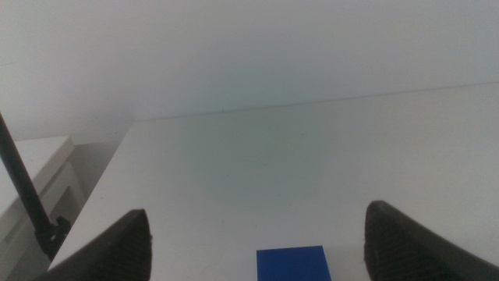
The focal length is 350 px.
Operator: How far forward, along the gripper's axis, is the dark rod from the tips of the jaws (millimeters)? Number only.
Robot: 295
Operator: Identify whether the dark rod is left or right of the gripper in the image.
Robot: left
